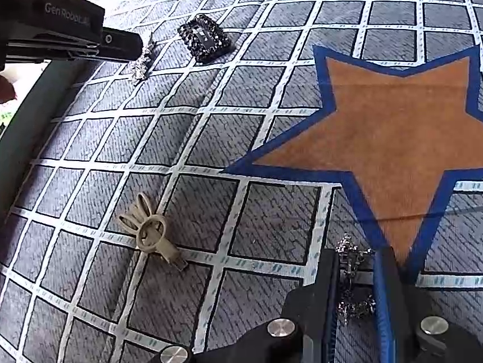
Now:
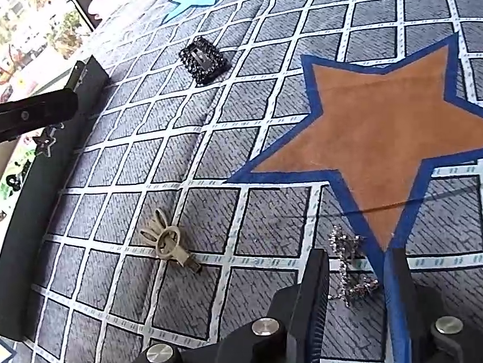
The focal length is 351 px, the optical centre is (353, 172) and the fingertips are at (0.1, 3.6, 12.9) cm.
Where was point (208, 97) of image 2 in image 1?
[207, 78]
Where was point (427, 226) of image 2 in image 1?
[447, 242]
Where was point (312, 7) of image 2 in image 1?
out of view
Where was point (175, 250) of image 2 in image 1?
[160, 242]
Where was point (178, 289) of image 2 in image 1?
[160, 288]
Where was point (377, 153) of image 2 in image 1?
[395, 159]
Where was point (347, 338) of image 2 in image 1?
[358, 358]
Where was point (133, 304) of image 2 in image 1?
[105, 299]
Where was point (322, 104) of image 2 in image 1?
[335, 100]
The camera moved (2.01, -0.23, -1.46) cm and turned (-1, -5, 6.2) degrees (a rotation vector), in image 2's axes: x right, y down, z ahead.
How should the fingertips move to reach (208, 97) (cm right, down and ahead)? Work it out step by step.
Match in image 1: (207, 78)
Lens distortion: significant, but it mostly cancels in the depth
Corrected for the turn = (207, 78) rotated by (1, 5, -6.2) degrees = (232, 89)
Parallax in x = 232 - 208 = 24 px
Pixels from centre = 232 - 353 = -121 px
Depth = (focal length * move right - pixels from centre * move ahead) / parallax = (351 * 2.01 - (-121) * (-1.46)) / 24 = (705.51 - 176.66) / 24 = 528.85 / 24 = 22.0 cm
Right of the camera: about -9.9 cm
Down from the camera: about -5.1 cm
Offset = (right, down, depth) - fingertips = (-9.9, -5.1, 22.0) - (0.1, 3.6, 12.9) = (-10.0, -8.7, 9.1) cm
Would closing now pinch that exact spot? no
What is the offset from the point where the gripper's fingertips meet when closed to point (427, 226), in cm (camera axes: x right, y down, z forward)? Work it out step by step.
Match in image 1: (447, 242)
Lens distortion: small
Corrected for the turn = (447, 242) rotated by (1, 5, -6.2) degrees = (487, 225)
Parallax in x = 487 - 427 = 60 px
Pixels from centre = 487 - 353 = 134 px
Depth = (focal length * move right - pixels from centre * move ahead) / parallax = (351 * 2.01 - 134 * (-1.46)) / 60 = (705.51 - (-195.64)) / 60 = 901.15 / 60 = 15.0 cm
Right of the camera = (x - centre x) * depth / focal length = (427 - 353) * 15.0 / 351 = 3.2 cm
Down from the camera = (y - centre y) * depth / focal length = (226 - 172) * 15.0 / 351 = 2.3 cm
Offset = (right, down, depth) - fingertips = (3.2, 2.3, 15.0) - (0.1, 3.6, 12.9) = (3.1, -1.3, 2.1) cm
Would closing now pinch that exact spot? no
